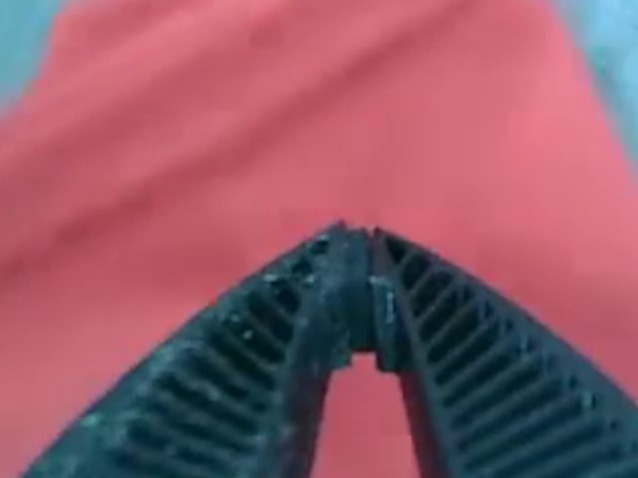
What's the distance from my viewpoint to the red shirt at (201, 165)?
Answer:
Roughly 0.179 meters.
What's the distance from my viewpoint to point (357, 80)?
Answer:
Roughly 0.177 meters.
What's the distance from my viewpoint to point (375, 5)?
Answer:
Roughly 0.174 meters.
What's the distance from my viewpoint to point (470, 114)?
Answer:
Roughly 0.178 meters.
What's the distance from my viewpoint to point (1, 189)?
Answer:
Roughly 0.175 meters.
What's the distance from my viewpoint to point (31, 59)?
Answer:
Roughly 0.181 meters.
